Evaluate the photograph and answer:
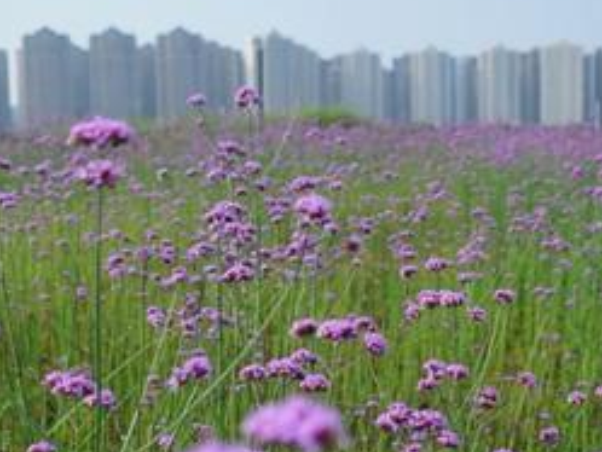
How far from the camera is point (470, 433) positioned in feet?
11.7

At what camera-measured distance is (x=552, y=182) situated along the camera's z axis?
377 inches

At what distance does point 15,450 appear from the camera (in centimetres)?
358

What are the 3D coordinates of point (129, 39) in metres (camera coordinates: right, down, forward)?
(-12.89, -14.12, 59.65)

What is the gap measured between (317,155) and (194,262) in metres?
6.25

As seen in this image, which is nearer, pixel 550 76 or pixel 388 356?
pixel 388 356

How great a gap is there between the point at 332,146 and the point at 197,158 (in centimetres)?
222

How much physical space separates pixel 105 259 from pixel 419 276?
7.72 feet

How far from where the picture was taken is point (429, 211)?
7.62 m

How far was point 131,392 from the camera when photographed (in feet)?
12.3

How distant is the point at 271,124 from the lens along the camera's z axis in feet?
59.2

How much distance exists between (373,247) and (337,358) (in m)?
2.99

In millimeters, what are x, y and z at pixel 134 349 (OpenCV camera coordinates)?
(-909, 664, 4449)

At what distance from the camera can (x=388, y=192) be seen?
926 cm

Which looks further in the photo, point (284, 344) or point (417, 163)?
point (417, 163)

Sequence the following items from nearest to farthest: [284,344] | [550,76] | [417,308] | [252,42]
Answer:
[417,308] → [284,344] → [252,42] → [550,76]

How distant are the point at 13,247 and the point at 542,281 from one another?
169 inches

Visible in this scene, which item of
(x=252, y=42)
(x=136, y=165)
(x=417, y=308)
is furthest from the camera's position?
(x=136, y=165)

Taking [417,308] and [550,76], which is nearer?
[417,308]

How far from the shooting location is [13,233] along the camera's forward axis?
6.77 metres

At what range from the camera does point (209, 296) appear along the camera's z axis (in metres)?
4.67

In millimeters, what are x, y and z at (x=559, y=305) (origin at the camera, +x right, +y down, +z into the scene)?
(1843, 555, 5693)

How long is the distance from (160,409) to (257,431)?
95.6 inches
